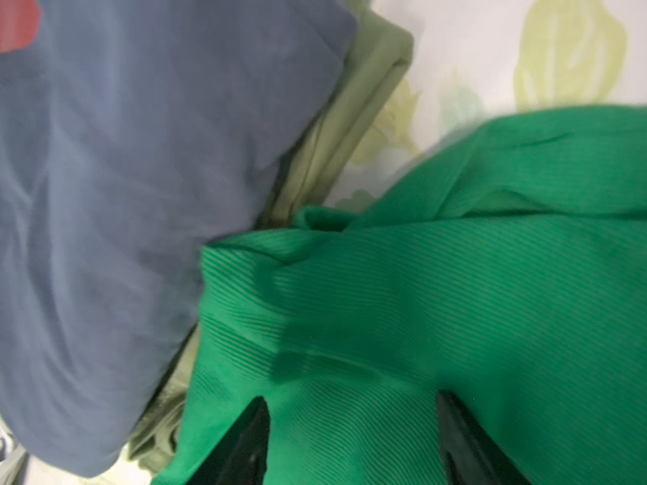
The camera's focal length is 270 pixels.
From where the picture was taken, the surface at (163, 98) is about 7.2cm away.
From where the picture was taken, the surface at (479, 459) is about 5.6cm away.
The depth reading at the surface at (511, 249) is 7.7cm.
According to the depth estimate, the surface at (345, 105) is 9.9cm from the camera.
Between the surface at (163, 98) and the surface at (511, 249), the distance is 10.2cm.
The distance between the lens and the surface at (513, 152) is 8.1cm.
